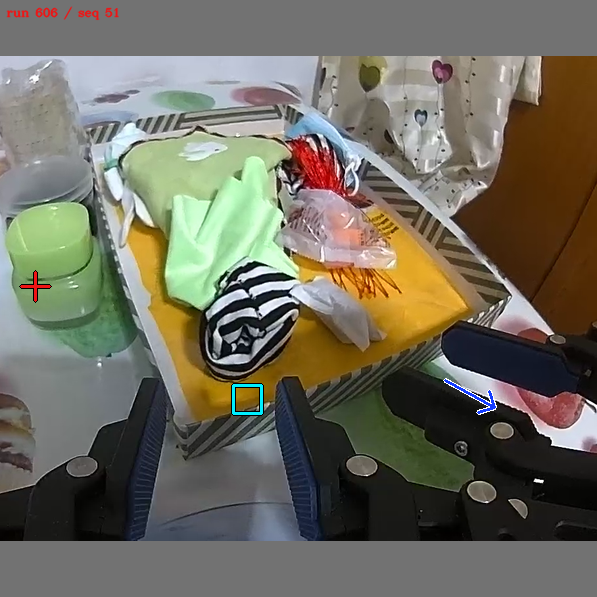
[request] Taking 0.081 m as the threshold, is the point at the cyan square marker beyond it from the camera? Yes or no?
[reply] yes
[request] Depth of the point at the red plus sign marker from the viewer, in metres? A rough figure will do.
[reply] approx. 0.18 m
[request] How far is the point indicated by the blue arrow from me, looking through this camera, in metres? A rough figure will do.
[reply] approx. 0.11 m
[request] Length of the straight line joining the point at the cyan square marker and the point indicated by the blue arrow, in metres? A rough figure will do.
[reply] approx. 0.13 m
